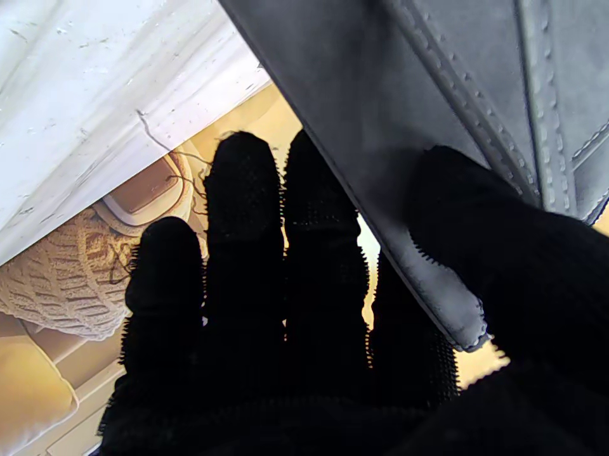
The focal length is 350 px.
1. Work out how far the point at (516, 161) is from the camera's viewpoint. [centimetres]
9.7
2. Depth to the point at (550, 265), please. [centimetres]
5.5
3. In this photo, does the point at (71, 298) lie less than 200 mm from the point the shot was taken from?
no
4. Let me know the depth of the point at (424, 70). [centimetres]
9.5
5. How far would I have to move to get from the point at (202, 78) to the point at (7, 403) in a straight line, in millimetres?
470
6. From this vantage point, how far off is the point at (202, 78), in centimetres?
31.7
